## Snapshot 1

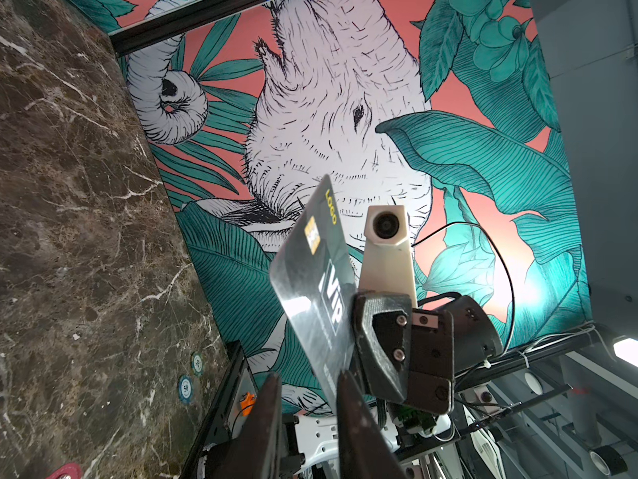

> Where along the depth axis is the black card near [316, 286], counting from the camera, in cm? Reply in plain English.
The black card near [316, 286] has a depth from the camera of 10.0 cm.
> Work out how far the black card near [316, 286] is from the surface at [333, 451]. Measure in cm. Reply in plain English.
A string stretched from the black card near [316, 286] to the surface at [333, 451] would measure 41.4 cm.
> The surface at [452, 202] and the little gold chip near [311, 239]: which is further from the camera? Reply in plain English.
Measured from the camera, the farther of the surface at [452, 202] and the little gold chip near [311, 239] is the surface at [452, 202].
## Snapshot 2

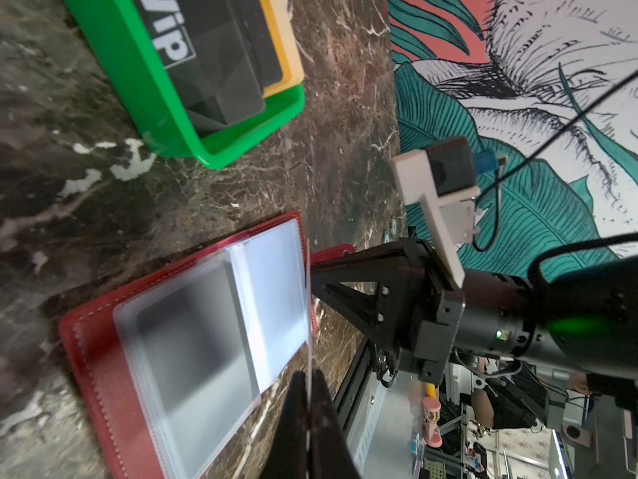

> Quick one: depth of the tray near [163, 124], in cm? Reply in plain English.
Relative to the camera, the tray near [163, 124] sits at a depth of 10.0 cm.
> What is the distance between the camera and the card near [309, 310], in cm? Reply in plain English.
From the viewpoint of this photo, the card near [309, 310] is 22.4 cm away.
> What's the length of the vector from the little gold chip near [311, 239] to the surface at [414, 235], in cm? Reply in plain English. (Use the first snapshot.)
Straight-line distance, the little gold chip near [311, 239] to the surface at [414, 235]: 64.8 cm.
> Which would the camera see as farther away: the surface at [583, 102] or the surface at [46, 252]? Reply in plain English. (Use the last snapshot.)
Comparing the surface at [46, 252] and the surface at [583, 102], the more distant object is the surface at [583, 102].
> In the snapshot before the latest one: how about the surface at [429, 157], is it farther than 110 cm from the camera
No
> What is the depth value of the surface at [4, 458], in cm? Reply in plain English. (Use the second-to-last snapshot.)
The range from the camera to the surface at [4, 458] is 19.7 cm.
